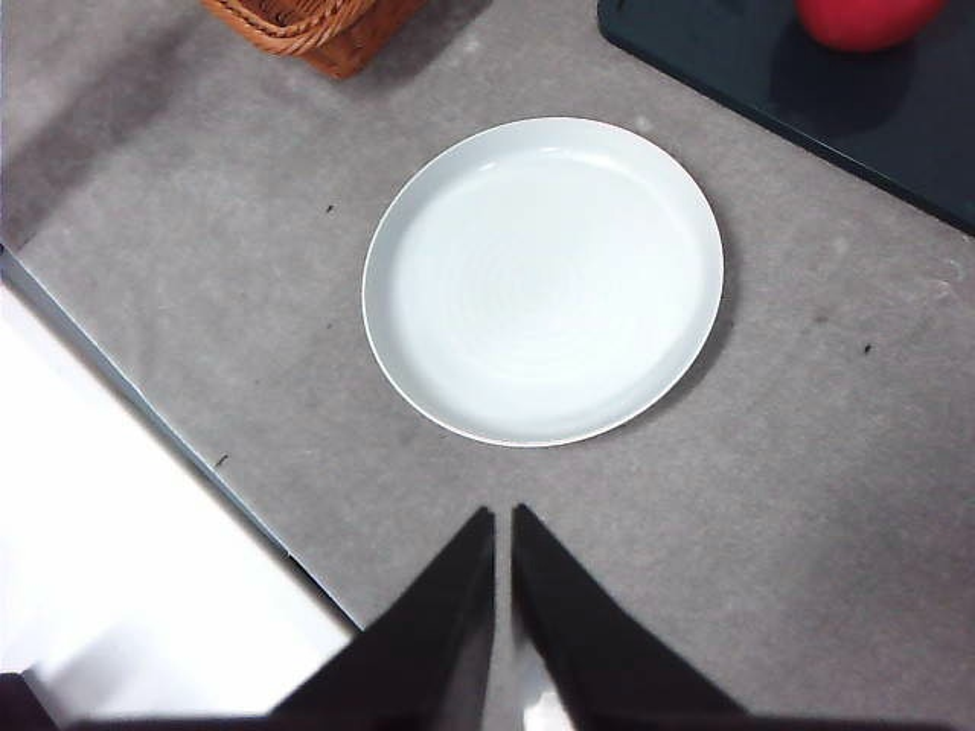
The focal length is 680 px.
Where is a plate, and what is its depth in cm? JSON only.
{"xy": [546, 279], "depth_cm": 36.4}
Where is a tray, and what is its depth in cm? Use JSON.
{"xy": [794, 93], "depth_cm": 36.8}
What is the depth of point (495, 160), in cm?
39.0
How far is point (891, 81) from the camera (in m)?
0.360
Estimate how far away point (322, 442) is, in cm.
36.3
